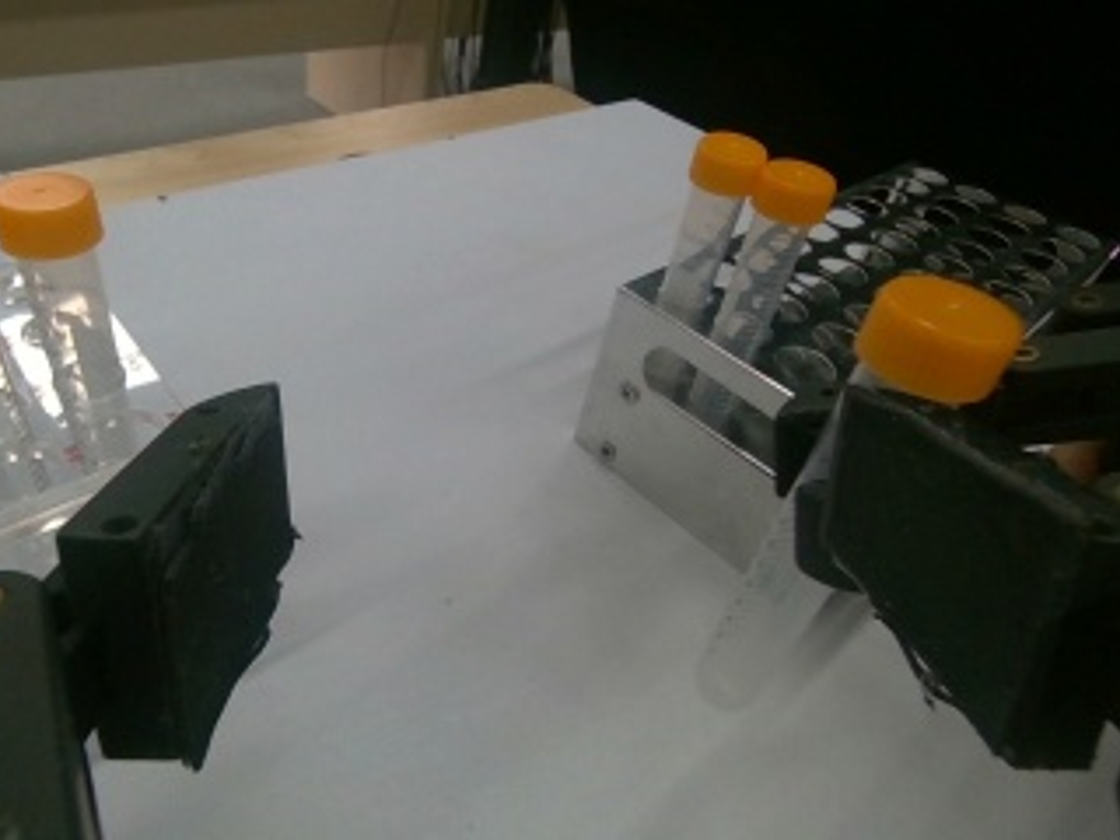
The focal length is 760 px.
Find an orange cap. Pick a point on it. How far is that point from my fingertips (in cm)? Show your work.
Where the fingertips would meet: pixel (546, 433), depth ≈ 11.2 cm
Orange cap: pixel (939, 334), depth ≈ 11.3 cm
Forward = object depth - fingertip depth = 11.3 - 11.2 = 0.1 cm
Right of the fingertips ≈ 5.9 cm
Down from the fingertips ≈ -1.5 cm
Total distance = √(forward² + right² + down²) = √(0.1² + 5.9² + (-1.5)²) = 6.1 cm
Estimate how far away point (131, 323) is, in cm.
32.2
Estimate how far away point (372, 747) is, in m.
0.205
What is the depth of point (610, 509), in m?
0.282
